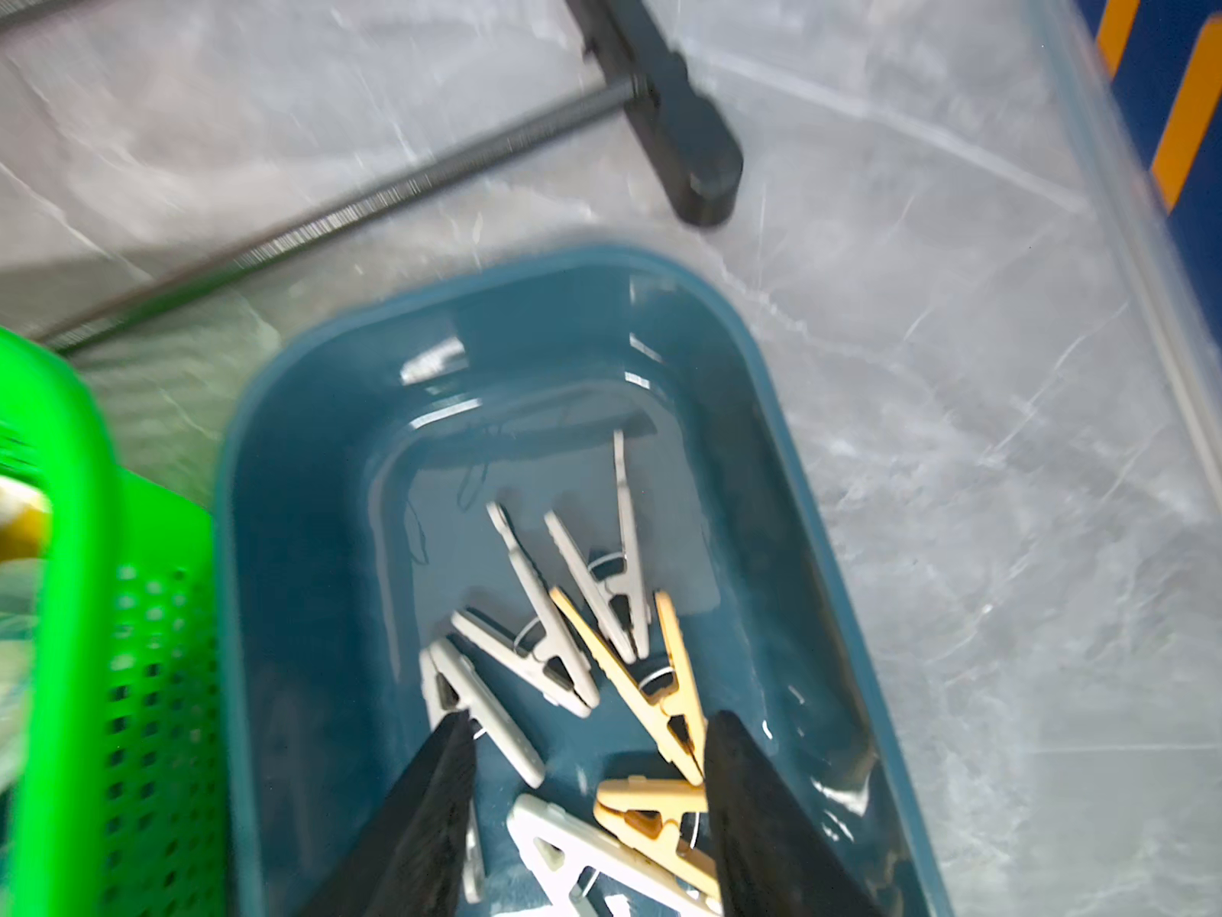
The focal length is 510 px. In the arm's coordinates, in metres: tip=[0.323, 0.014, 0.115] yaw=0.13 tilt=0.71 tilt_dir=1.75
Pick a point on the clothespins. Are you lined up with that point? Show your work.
Clothespins: pixel (586, 635)
Spot straight below the gripper: (604, 665)
Offset right in the image ≈ -0.007 m
Offset up in the image ≈ 0.010 m
Image right, in the arm's axes = (cos(yaw), sin(yaw)) = (cos(0.13), sin(0.13)) = (0.992, 0.130)
Image up, in the arm's axes = (-sin(yaw), cos(yaw)) = (-0.130, 0.992)
Move = offset right · image right + offset up · image up = -0.007 · (0.992, 0.130) + 0.010 · (-0.130, 0.992) = (-0.008, 0.009) m
Goal = tip + move = (0.323, 0.014) + (-0.008, 0.009) = (0.315, 0.023) m
Distance to move = √((-0.008)² + 0.009²) = 0.012 m
Lined up (within 0.02 m)? 0.012 < 0.02, so yes
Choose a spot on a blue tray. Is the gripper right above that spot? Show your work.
Blue tray: pixel (315, 476)
Spot straight below the gripper: (604, 665)
Offset right in the image ≈ -0.102 m
Offset up in the image ≈ 0.061 m
Image right, in the arm's axes = (cos(yaw), sin(yaw)) = (cos(0.13), sin(0.13)) = (0.992, 0.130)
Image up, in the arm's axes = (-sin(yaw), cos(yaw)) = (-0.130, 0.992)
Move = offset right · image right + offset up · image up = -0.102 · (0.992, 0.130) + 0.061 · (-0.130, 0.992) = (-0.109, 0.047) m
Goal = tip + move = (0.323, 0.014) + (-0.109, 0.047) = (0.214, 0.061) m
Distance to move = √((-0.109)² + 0.047²) = 0.119 m
Lined up (within 0.02 m)? 0.119 ≥ 0.02, so no
